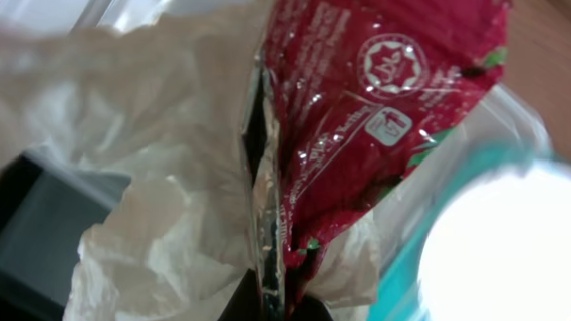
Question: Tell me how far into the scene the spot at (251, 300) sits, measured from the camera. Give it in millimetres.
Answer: Its depth is about 68 millimetres.

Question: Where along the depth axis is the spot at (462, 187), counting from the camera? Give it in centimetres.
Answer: That's 30.0 centimetres.

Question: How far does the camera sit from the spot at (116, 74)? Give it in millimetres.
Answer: Looks like 231 millimetres.

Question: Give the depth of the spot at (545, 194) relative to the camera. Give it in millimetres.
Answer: The camera is 306 millimetres from the spot at (545, 194).

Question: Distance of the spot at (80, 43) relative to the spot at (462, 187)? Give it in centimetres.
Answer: Roughly 33.7 centimetres in a straight line.

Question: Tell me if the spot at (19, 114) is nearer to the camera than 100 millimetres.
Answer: No.

